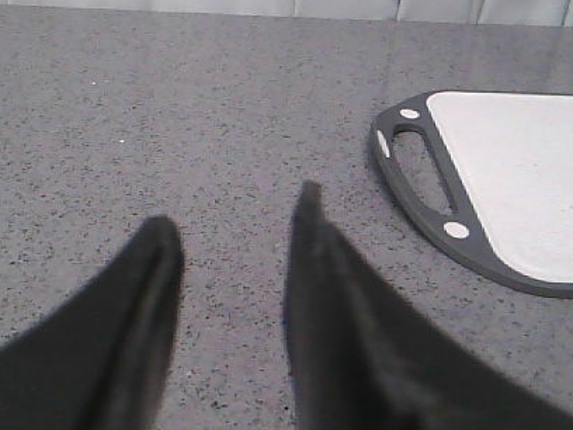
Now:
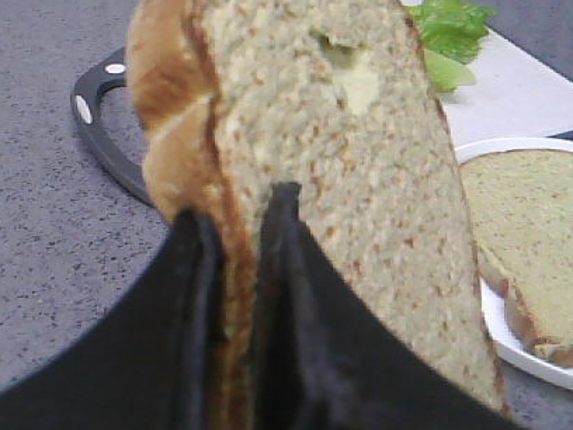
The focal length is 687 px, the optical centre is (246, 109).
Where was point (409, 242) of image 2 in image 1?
out of view
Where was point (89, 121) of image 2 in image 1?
[387, 155]
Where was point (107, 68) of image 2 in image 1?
[401, 111]
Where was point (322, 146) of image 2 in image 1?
out of view
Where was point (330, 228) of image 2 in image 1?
out of view
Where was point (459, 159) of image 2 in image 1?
out of view
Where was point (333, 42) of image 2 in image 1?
out of view
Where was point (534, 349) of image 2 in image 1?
out of view
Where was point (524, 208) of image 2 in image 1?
out of view
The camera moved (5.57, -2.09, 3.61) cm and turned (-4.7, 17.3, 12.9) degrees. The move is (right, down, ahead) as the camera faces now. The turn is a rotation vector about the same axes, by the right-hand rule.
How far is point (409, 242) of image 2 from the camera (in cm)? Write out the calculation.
Same point in image 1: out of view, so can't triangulate
Estimated depth ≈ 15.3 cm
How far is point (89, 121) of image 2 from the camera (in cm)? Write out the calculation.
Same point in image 1: (387, 155)
Lens distortion: small
Corrected for the turn = (387, 155) rotated by (4.7, -17.3, -12.9) degrees = (179, 89)
Shift in x = 179 − 89 = 90 px
Pixels from centre = 179 − 246 = -67 px
Depth = (focal length × move right − pixels from centre × move ahead) ÷ shift = (687 × 5.57 − (-67) × 3.61) ÷ 90 = (3826.59 − (-241.87)) ÷ 90 = 4068.46 ÷ 90 = 45.2 cm
